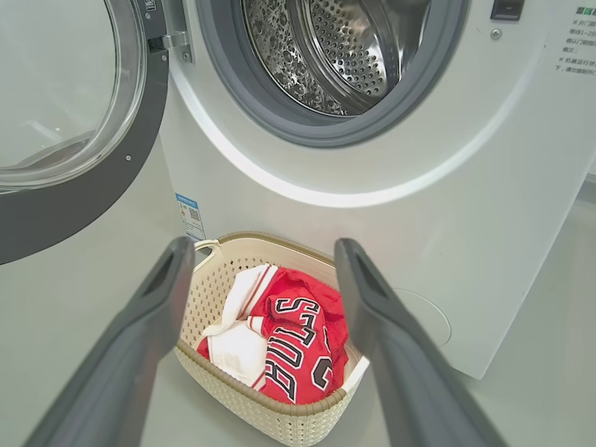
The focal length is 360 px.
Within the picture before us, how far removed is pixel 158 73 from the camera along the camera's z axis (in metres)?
0.486

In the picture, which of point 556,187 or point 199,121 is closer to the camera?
point 556,187

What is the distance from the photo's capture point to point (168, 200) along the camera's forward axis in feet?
3.238

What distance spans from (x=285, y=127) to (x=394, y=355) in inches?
17.96

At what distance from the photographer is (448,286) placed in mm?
474

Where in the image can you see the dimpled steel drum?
(339, 40)

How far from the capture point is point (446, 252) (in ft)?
1.481

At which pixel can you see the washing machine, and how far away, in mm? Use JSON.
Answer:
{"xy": [339, 194], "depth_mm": 509}

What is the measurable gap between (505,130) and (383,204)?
0.148 meters

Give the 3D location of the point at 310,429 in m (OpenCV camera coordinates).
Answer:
(0.015, 0.240, 0.408)

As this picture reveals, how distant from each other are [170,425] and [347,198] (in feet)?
1.335

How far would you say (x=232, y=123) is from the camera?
549mm

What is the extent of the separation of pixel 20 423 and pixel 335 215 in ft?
1.822

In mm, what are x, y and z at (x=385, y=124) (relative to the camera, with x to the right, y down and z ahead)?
(97, -112, 431)

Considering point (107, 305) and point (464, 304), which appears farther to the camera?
point (107, 305)

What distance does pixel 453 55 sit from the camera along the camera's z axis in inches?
14.52

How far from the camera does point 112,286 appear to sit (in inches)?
27.86

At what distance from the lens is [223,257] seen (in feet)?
1.939

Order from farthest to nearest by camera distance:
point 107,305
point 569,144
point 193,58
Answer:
point 107,305, point 193,58, point 569,144
